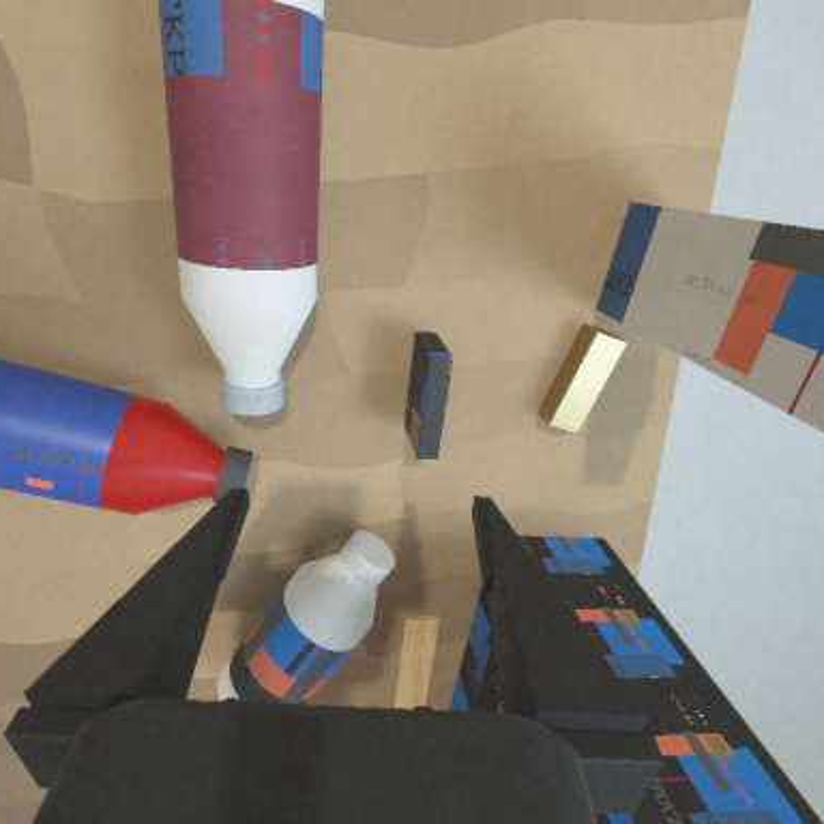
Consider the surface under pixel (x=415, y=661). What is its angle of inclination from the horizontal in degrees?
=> 0
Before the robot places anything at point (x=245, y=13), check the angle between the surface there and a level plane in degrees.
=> 7
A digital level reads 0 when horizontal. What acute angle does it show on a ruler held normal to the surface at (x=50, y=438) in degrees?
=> 61
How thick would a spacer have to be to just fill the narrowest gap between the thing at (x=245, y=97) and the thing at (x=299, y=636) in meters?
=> 0.093
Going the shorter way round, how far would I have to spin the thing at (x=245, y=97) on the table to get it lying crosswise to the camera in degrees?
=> 84
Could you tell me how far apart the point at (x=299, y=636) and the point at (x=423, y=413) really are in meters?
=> 0.148
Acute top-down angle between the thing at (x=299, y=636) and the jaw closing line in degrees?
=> 56
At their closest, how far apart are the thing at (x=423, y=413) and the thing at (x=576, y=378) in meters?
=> 0.067
